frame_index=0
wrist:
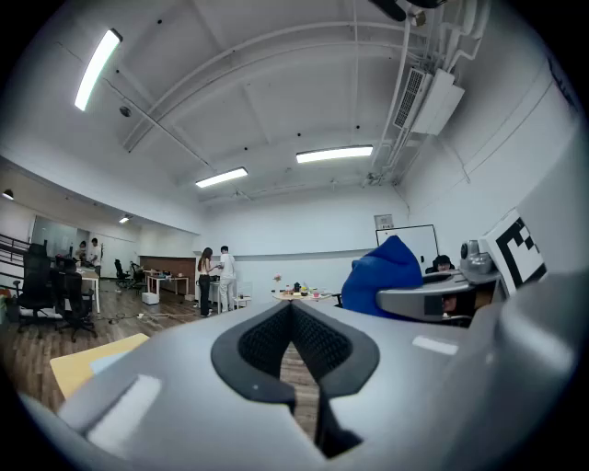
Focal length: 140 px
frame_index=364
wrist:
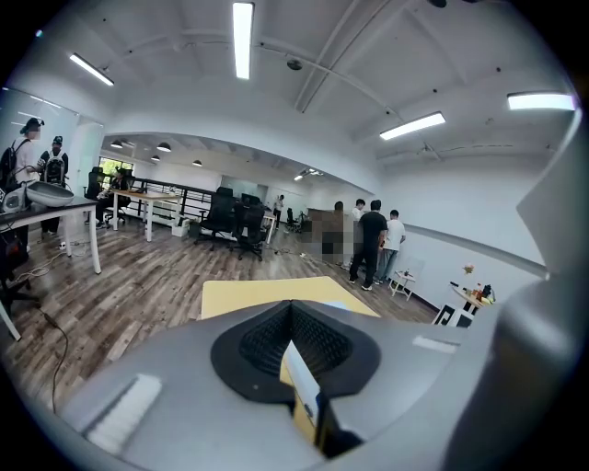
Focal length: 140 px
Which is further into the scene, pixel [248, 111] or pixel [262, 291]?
pixel [248, 111]
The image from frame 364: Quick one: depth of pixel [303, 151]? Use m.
3.04 m
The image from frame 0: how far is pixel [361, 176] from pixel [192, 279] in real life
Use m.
6.17 m
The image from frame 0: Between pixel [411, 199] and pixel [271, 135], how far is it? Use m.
3.57 m
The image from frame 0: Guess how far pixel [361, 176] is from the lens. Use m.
3.22 m
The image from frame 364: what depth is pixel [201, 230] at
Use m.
2.75 m
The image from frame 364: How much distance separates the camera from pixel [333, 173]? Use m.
3.34 m
